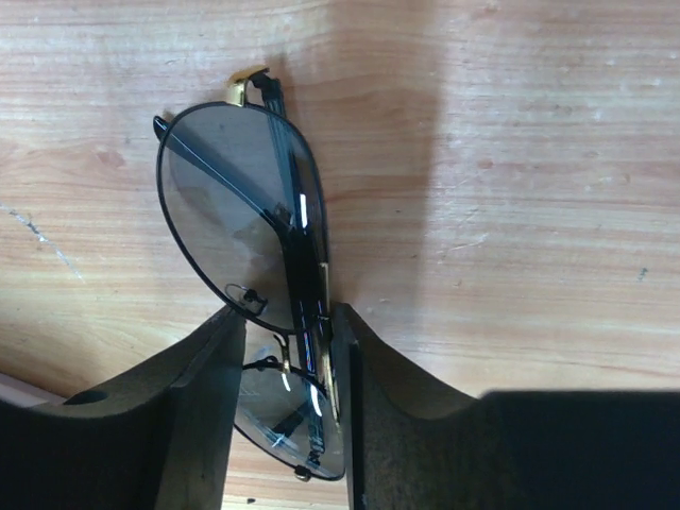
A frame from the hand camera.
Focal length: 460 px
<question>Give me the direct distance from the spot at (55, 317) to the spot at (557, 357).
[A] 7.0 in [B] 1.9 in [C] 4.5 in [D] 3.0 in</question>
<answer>[A]</answer>
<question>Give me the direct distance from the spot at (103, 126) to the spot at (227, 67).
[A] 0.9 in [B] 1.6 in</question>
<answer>[B]</answer>
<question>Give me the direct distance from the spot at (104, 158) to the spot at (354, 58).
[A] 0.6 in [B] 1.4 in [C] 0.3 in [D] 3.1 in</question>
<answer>[D]</answer>
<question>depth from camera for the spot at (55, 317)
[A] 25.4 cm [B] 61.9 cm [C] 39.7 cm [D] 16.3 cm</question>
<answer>[D]</answer>
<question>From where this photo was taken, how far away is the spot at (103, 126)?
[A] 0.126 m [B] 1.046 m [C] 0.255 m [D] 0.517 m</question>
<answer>[A]</answer>
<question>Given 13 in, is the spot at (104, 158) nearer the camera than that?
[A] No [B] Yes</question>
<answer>[B]</answer>
